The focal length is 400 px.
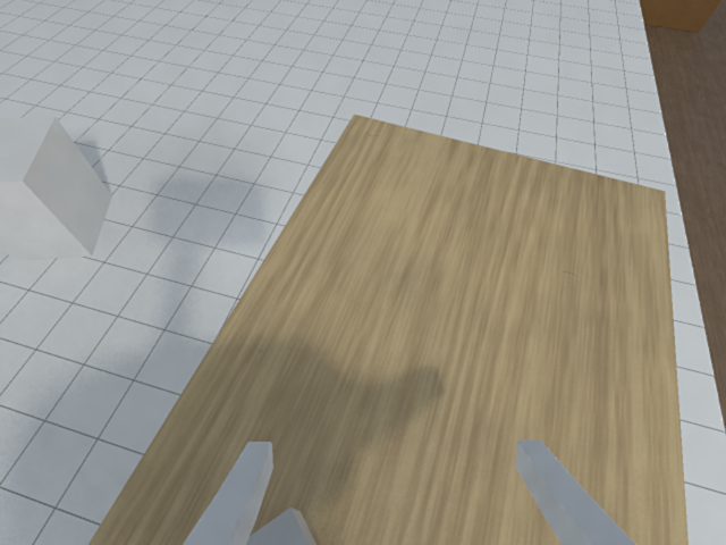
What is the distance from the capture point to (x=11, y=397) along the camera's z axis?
182 millimetres

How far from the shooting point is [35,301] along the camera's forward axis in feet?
0.686

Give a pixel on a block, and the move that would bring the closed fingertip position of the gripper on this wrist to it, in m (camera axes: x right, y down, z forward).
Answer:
(47, 192), offset (-0.162, -0.096, 0.065)

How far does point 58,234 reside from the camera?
0.208 m

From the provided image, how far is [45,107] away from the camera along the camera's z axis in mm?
297

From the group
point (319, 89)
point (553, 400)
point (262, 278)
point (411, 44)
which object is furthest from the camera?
point (411, 44)

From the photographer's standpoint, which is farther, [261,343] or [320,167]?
[320,167]

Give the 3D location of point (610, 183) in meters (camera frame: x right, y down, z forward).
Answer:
(0.163, -0.059, 0.265)

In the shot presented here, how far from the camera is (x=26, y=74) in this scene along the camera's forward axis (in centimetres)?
32.0

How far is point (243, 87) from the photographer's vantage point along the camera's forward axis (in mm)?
316

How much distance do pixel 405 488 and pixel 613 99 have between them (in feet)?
1.070

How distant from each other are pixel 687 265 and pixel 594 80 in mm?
185

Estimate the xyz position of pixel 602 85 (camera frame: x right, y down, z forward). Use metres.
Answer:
(0.195, -0.152, 0.327)

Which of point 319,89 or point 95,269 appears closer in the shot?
point 95,269

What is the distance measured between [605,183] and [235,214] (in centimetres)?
23.9

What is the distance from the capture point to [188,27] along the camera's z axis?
364mm

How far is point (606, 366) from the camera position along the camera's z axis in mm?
196

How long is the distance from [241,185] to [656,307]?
25.0cm
